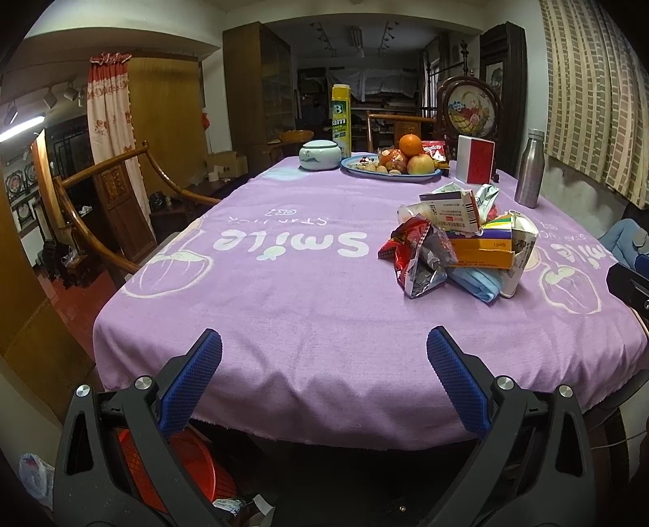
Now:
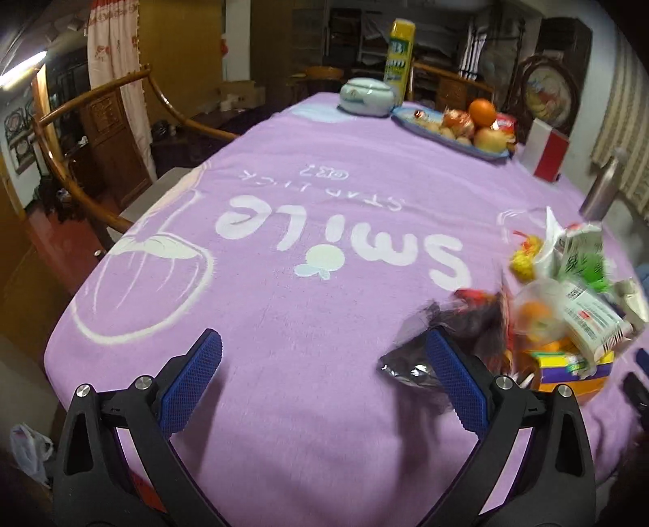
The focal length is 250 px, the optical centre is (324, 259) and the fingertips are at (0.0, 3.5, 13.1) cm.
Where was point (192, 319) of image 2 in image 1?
[201, 284]
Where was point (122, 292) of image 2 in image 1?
[159, 277]
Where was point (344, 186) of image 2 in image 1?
[291, 217]
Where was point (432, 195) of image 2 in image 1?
[352, 212]
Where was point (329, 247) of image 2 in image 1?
[277, 247]
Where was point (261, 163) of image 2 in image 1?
[240, 212]
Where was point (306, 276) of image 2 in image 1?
[262, 260]
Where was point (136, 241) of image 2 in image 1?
[165, 255]
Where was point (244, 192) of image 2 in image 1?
[229, 228]
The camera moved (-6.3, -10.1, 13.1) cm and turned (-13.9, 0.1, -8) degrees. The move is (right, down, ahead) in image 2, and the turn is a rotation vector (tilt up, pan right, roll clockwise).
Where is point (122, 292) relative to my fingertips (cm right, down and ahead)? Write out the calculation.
Match in image 1: (159, 277)
Lens distortion: too large to triangulate
Estimated depth ~ 14.7 cm
Right of the camera ~ -15.8 cm
Down from the camera ~ 2.6 cm
Offset = (right, down, depth) - fingertips = (-15.8, 2.6, 14.7) - (0.0, 3.5, 13.1) = (-15.8, -0.9, 1.6) cm
Is that point where the fingertips would close? no
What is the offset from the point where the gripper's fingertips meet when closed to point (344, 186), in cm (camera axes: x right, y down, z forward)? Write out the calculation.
Match in image 1: (291, 217)
Lens distortion: small
Corrected for the turn = (291, 217) rotated by (13.9, -0.1, 8) degrees = (299, 146)
Parallax in x = 299 - 344 = -45 px
Pixels from centre = 299 - 324 = -25 px
Depth = (focal length * move right - pixels from centre * move ahead) / parallax = (250 * (-6.3) - (-25) * 13.1) / (-45) = (-1575 - (-327.5)) / (-45) = -1247.5 / (-45) = 27.7 cm
Right of the camera ~ 2.3 cm
Down from the camera ~ -8.4 cm
Offset = (right, down, depth) - fingertips = (2.3, -8.4, 27.7) - (0.0, 3.5, 13.1) = (2.3, -11.9, 14.6) cm
Is that point where the fingertips would close? no
